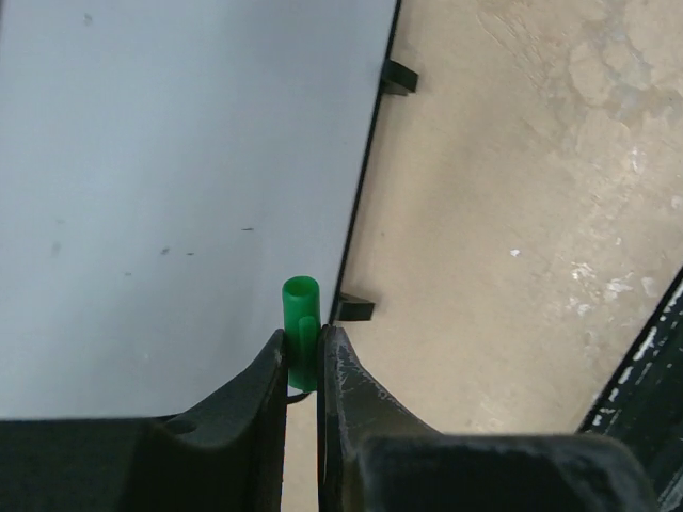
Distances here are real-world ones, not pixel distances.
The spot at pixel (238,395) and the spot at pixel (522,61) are 12.4 in apart.
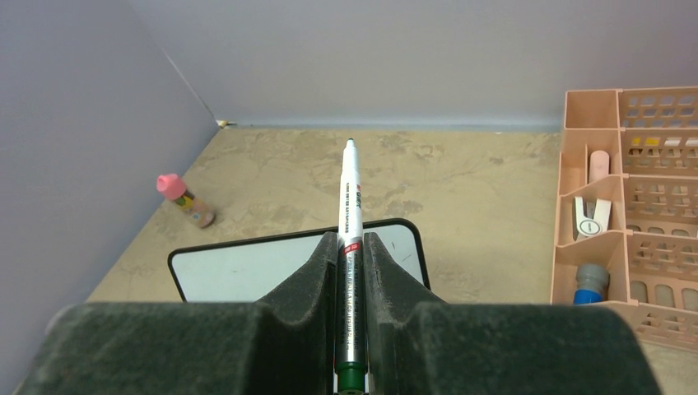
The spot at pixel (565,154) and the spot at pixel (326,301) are 21.0 in apart.
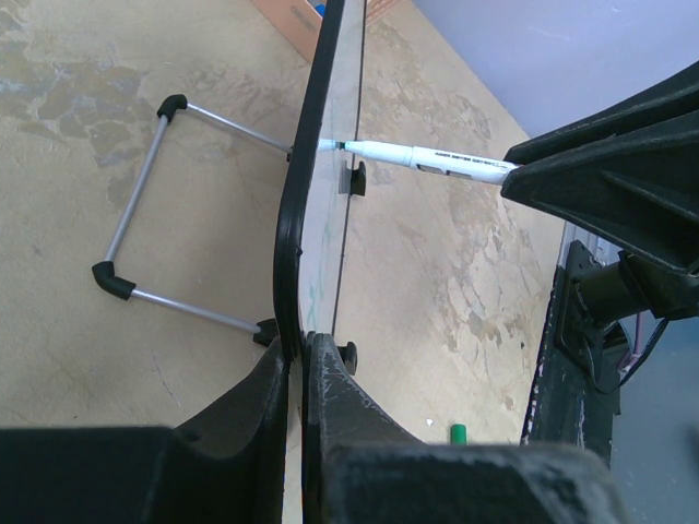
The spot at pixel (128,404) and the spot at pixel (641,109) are 10.6 in apart.
